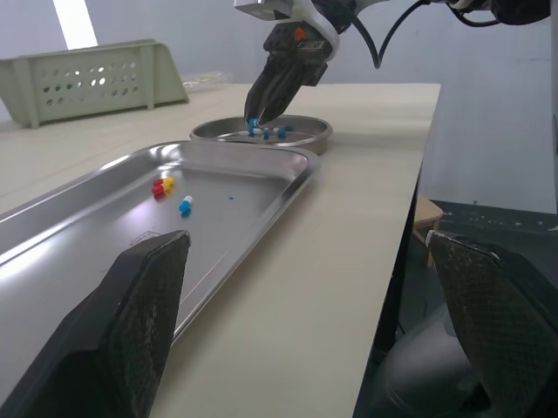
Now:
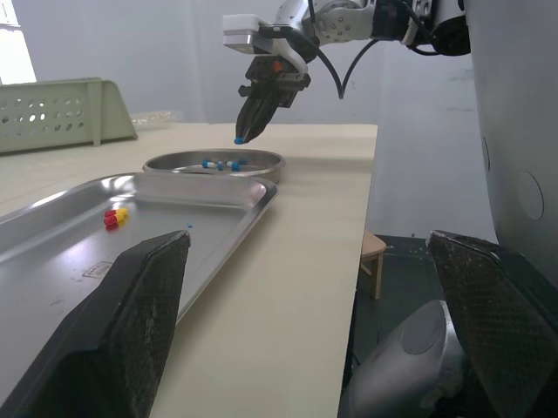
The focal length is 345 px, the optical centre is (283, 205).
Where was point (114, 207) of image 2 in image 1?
[162, 176]
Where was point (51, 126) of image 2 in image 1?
[110, 91]
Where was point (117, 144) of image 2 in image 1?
[169, 108]
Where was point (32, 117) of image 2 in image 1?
[93, 82]
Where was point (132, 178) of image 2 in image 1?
[178, 146]
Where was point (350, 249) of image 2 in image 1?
[391, 230]
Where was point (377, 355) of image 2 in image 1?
[417, 331]
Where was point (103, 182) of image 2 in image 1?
[151, 151]
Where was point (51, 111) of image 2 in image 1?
[108, 76]
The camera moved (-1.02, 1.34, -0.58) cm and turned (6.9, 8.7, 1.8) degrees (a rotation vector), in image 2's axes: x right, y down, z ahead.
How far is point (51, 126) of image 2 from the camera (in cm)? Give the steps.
Match in image 1: (110, 91)
Lens distortion: small
Without the rotation = (110, 91) rotated by (-6.9, -8.7, -1.8) degrees = (42, 134)
Shift in x = 42 - 51 = -9 px, too small to triangulate
Depth: about 60.8 cm
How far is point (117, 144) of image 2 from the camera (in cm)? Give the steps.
Match in image 1: (169, 108)
Lens distortion: small
Without the rotation = (169, 108) rotated by (-6.9, -8.7, -1.8) degrees = (109, 151)
Shift in x = 109 - 117 = -8 px, too small to triangulate
Depth: about 64.6 cm
